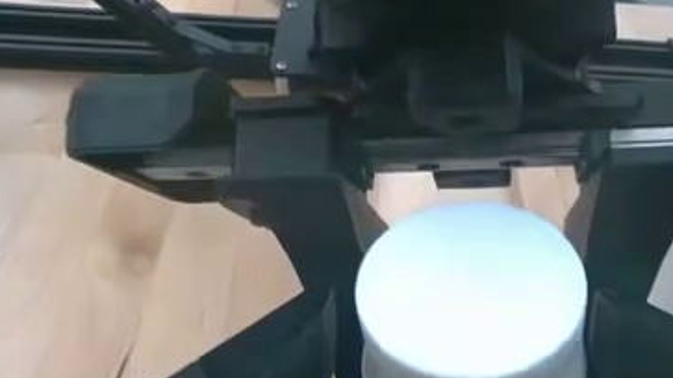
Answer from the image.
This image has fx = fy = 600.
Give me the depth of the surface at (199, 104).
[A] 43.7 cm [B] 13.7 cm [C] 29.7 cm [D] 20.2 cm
[B]

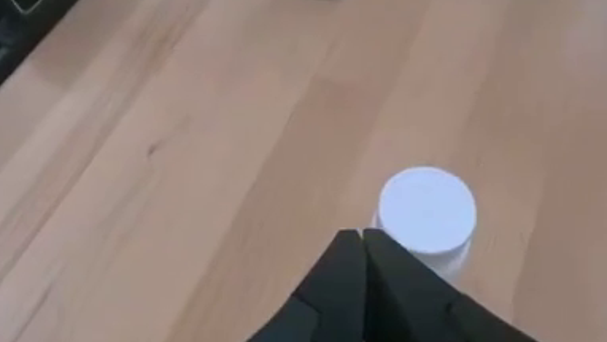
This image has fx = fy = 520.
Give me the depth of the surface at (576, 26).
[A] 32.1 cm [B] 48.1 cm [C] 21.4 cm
[A]

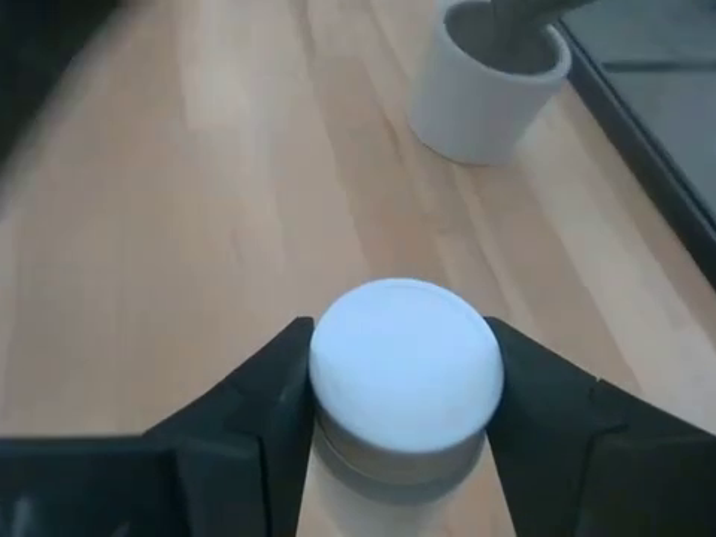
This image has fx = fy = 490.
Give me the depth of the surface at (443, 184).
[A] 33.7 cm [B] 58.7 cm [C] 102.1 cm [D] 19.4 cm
[A]

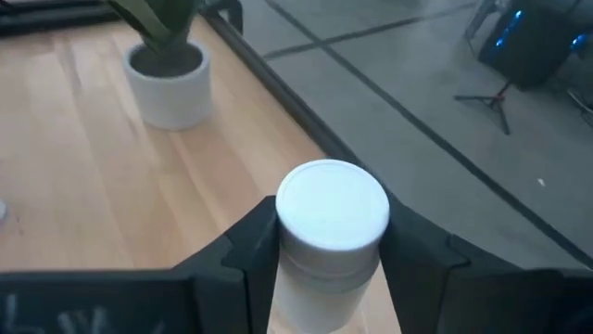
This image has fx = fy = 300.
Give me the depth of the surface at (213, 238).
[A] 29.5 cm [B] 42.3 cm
[A]

